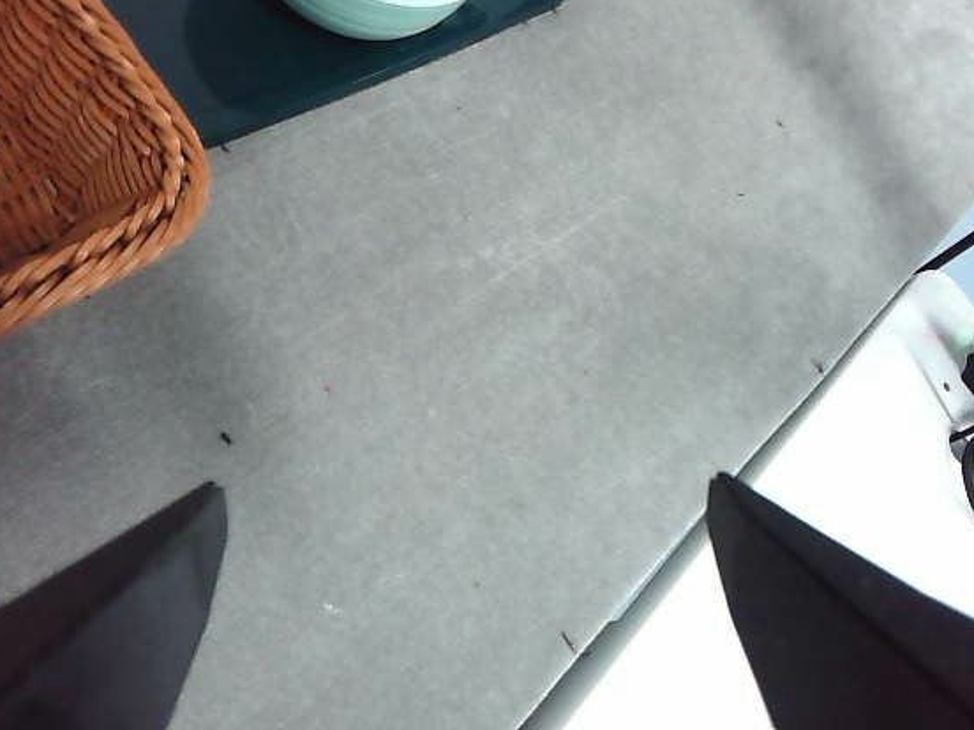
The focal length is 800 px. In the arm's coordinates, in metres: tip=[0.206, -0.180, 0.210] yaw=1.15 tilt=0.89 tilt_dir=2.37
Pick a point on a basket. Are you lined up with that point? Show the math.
Basket: pixel (16, 147)
Spot straight below the gripper: (266, 620)
Offset right in the image ≈ -0.109 m
Offset up in the image ≈ 0.155 m
Image right, in the arm's axes = (cos(yaw), sin(yaw)) = (cos(1.15), sin(1.15)) = (0.408, 0.913)
Image up, in the arm's axes = (-sin(yaw), cos(yaw)) = (-0.913, 0.408)
Move = offset right × image right + offset up × image up = -0.109 × (0.408, 0.913) + 0.155 × (-0.913, 0.408) = (-0.186, -0.036) m
Goal = tip + move = (0.206, -0.180) + (-0.186, -0.036) = (0.020, -0.216) m
Length of the move = √((-0.186)² + (-0.036)²) = 0.189 m
Lined up (within 0.02 m)? 0.189 ≥ 0.02, so no
